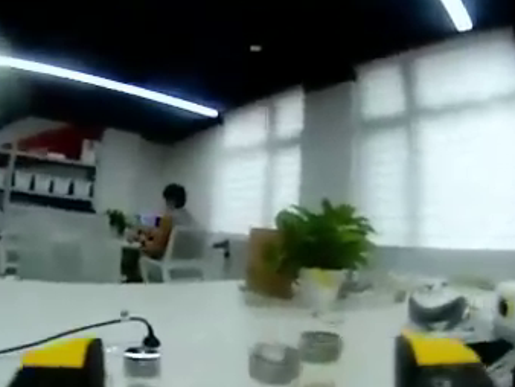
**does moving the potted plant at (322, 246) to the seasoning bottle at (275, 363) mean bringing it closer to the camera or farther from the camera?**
closer

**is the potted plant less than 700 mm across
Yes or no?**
yes

